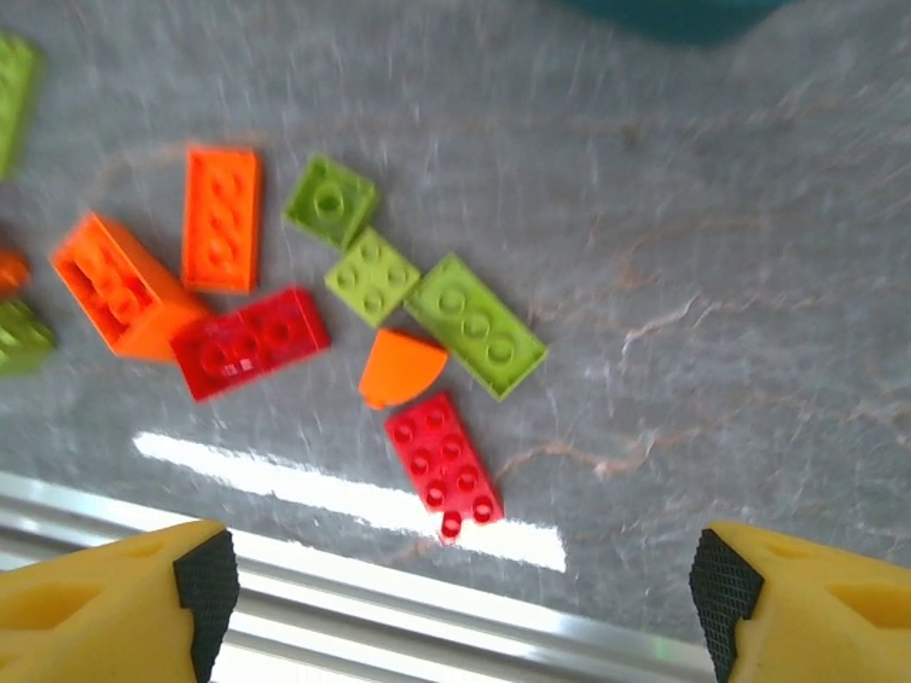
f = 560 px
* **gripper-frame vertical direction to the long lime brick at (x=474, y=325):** Down
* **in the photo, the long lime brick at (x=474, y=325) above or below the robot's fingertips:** Above
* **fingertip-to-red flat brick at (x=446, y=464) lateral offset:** Left: 0.3 in
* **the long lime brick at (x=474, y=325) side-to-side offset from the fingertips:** Right: 0.2 in
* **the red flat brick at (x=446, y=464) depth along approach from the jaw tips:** 5.3 in
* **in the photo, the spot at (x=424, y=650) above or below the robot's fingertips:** Below
